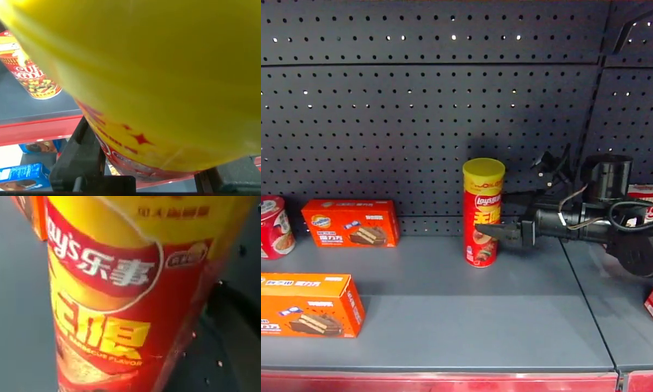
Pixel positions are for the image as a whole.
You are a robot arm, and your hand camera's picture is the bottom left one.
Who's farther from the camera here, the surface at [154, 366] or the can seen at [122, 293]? the surface at [154, 366]
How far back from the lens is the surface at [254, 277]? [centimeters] 18.9 centimeters
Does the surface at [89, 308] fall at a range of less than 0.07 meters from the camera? no
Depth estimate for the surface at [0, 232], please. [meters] 0.363 meters
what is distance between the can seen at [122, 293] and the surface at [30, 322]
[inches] 8.5 inches
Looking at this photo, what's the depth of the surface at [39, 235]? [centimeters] 35.4 centimeters
